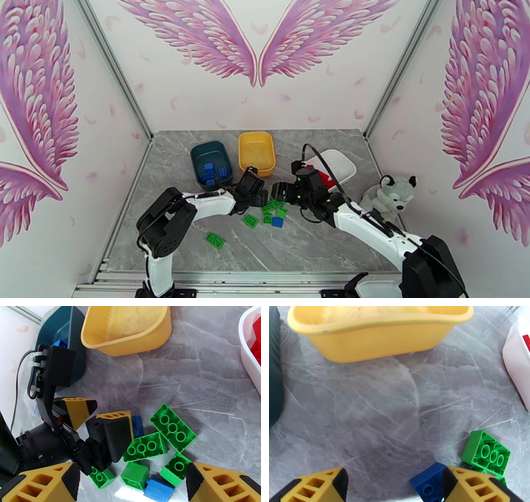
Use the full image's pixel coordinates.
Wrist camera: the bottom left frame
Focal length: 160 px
| the green studded bricks seen at x=172, y=427 separation from fingertips (centimeters) | 12.2 |
